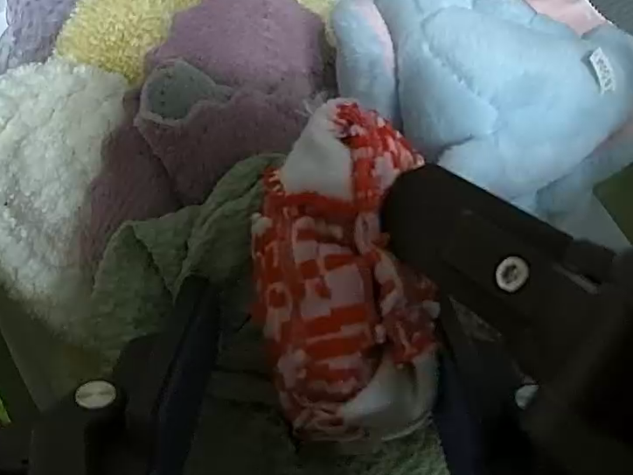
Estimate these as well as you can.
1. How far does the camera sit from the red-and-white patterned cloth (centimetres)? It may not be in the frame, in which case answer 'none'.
9.0 cm
